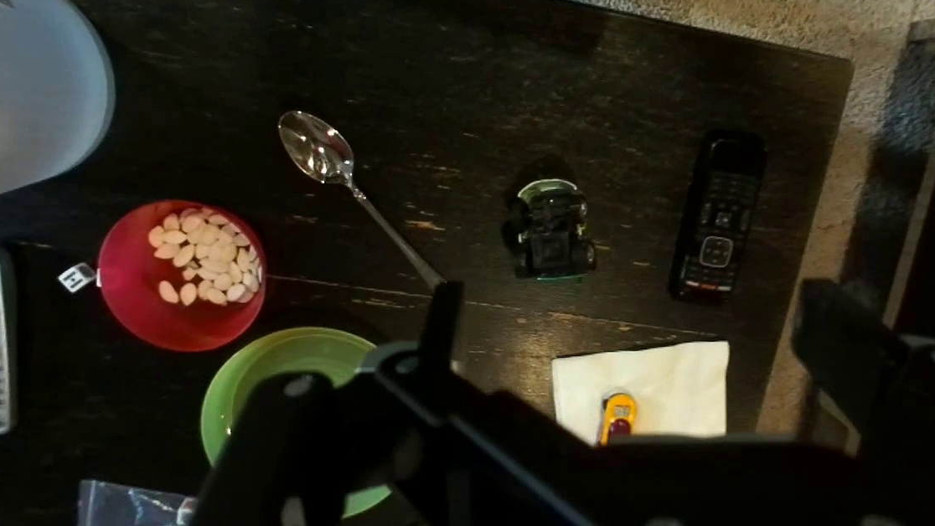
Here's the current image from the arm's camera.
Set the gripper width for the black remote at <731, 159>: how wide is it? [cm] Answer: 5.6 centimeters.
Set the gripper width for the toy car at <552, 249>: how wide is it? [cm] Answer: 6.6 centimeters.
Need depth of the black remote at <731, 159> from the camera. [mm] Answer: 510 millimeters.
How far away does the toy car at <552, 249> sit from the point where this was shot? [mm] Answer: 487 millimeters.
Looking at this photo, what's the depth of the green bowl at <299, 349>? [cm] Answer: 53.2 centimeters.
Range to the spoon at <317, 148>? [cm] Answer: 48.3 centimeters.
